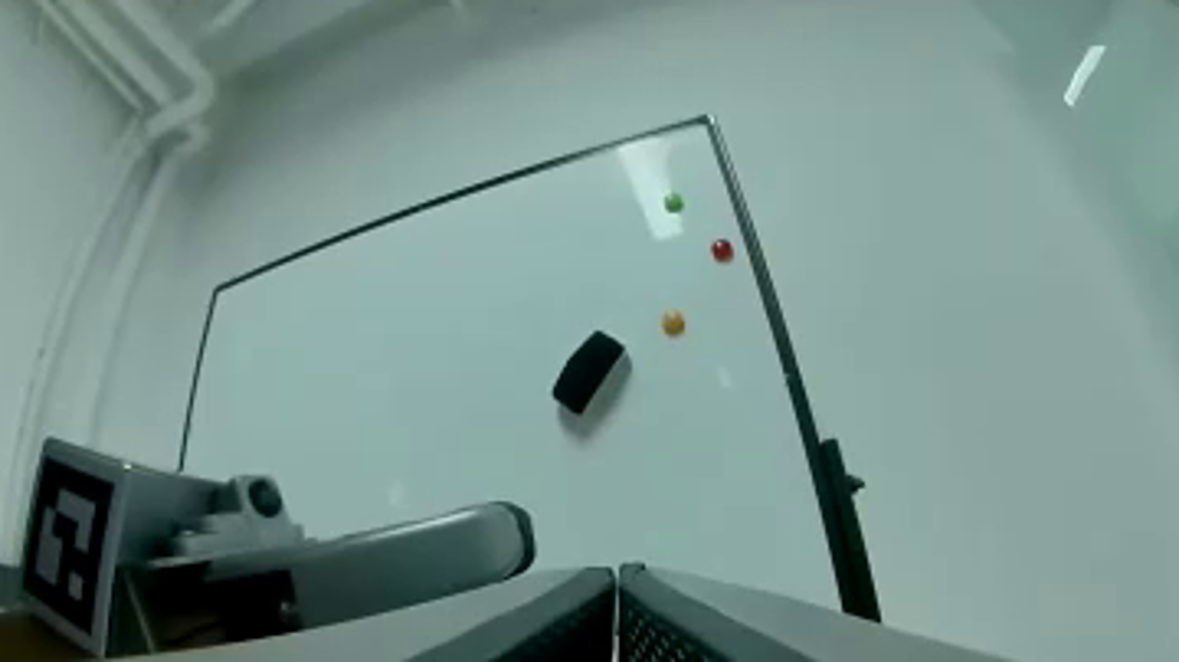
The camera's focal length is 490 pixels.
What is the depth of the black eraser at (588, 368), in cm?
59.8
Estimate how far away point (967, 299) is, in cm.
92.0
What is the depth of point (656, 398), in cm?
59.7
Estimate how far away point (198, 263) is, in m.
1.491
